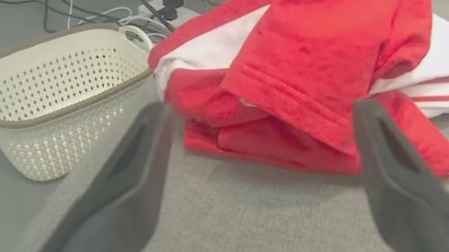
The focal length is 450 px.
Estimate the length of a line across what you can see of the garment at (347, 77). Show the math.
Physical size ≈ 15.4 cm
Opposite edges: (235, 158), (435, 15)
Size in pixels = sqrt((435 - 235)^2 + (158 - 15)^2) = 246 px
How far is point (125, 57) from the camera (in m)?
0.940
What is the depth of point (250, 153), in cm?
29.5
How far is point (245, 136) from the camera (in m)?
0.291
